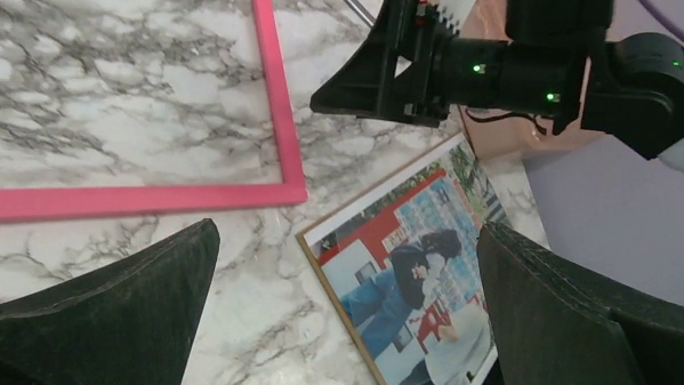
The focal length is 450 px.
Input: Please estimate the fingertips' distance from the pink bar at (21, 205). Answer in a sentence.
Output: The pink bar at (21, 205) is 0.292 m away.
